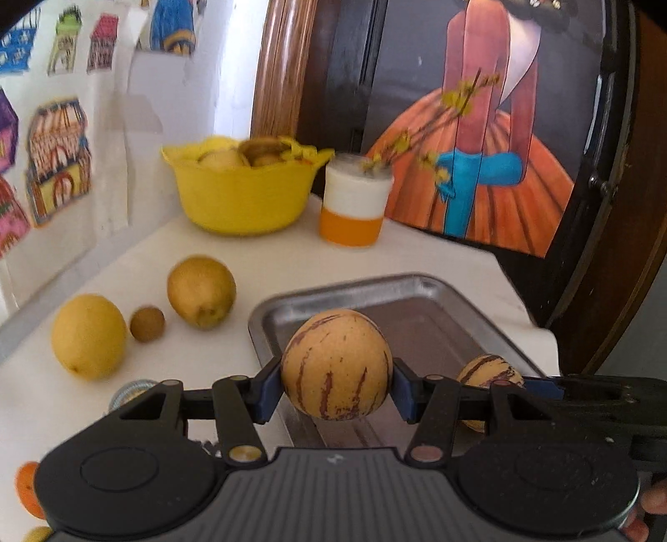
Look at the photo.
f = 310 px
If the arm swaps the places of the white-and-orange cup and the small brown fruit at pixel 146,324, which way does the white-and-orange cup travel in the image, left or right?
left
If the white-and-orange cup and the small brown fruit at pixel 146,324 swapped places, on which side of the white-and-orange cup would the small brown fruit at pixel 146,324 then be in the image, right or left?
right
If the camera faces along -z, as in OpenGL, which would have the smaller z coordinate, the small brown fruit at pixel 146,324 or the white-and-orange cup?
the white-and-orange cup
